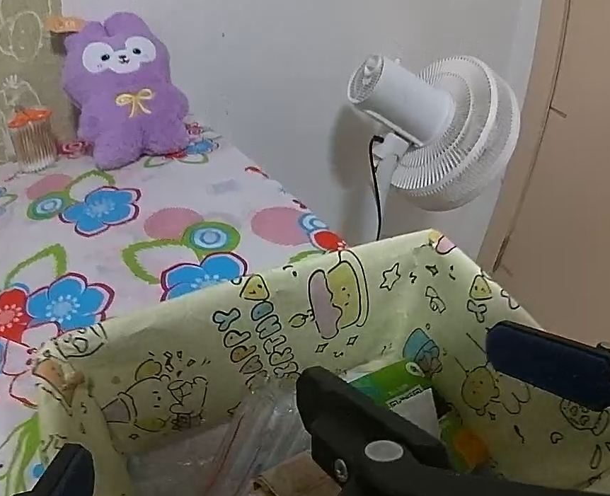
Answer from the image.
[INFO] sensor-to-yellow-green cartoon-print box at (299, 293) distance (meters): 0.18
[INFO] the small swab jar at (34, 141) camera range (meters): 0.45
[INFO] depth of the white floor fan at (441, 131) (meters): 0.67
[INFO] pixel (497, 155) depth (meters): 0.61
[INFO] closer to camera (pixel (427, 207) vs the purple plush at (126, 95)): purple plush at (126, 95)
